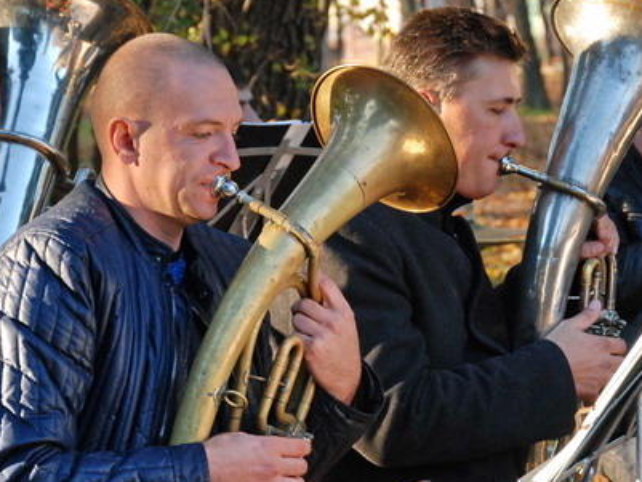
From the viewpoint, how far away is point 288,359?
5574mm

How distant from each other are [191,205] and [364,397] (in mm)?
721

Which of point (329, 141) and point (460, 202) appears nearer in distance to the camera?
point (329, 141)

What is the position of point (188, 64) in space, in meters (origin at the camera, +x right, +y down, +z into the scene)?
(-0.22, -0.29, 5.55)

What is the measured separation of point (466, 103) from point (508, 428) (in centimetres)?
91

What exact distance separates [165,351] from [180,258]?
35 centimetres

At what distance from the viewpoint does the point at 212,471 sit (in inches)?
202

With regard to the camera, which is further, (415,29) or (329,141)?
(415,29)

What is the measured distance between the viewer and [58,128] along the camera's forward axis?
28.1ft

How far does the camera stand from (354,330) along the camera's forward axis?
5774 mm

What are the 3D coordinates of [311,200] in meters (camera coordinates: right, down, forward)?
(-0.02, -0.07, 5.75)

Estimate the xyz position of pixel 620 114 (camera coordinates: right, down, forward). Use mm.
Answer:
(750, -317, 8564)

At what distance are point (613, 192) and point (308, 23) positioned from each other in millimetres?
8021

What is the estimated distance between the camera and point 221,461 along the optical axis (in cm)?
516

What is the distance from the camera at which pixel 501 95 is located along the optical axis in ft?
24.3

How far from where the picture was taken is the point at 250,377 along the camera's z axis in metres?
5.64

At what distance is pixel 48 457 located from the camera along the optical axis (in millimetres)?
4976

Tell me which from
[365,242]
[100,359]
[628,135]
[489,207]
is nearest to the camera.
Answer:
[100,359]

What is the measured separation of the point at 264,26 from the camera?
1719cm

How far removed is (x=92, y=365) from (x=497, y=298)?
274 centimetres

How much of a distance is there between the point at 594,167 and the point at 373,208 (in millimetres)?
1443

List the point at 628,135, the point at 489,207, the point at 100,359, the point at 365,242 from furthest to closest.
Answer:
1. the point at 489,207
2. the point at 628,135
3. the point at 365,242
4. the point at 100,359
